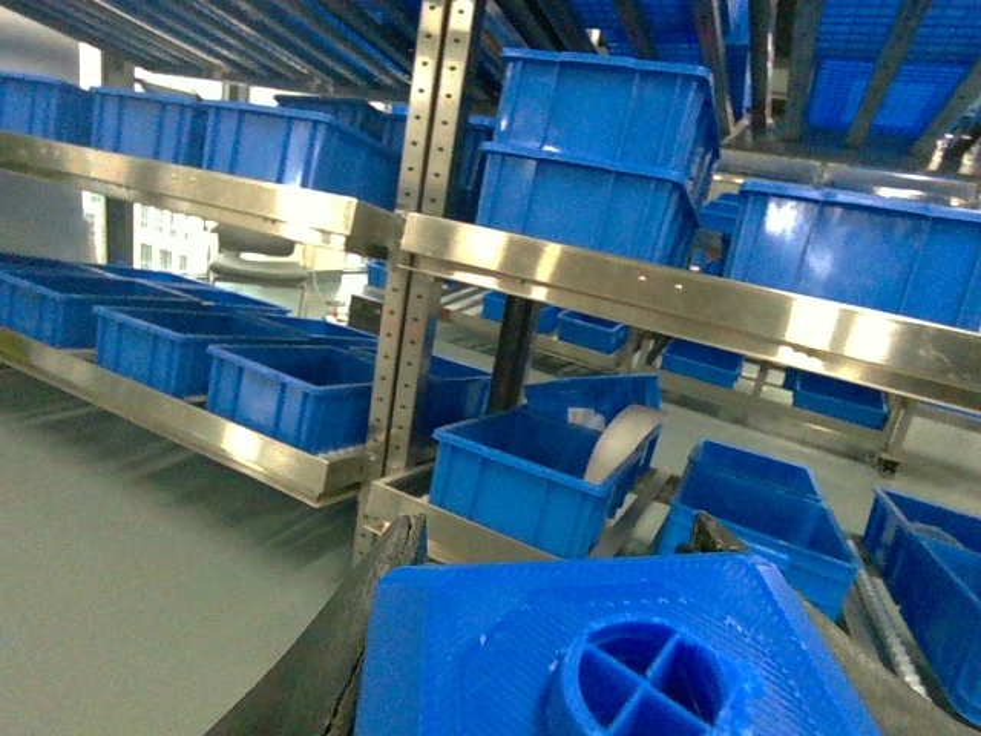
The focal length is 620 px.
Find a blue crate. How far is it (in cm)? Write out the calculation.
Pixel: (685, 644)
Edges: (367, 645), (825, 645)
Apparent size = 825 - 367 = 458 px
True size ≈ 4.8 cm
Distance = focal length * true size / apparent size = 620 * 4.8 / 458 = 6.5 cm
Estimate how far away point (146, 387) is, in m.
1.58
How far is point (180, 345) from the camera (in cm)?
156.1
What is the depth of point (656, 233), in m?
1.00
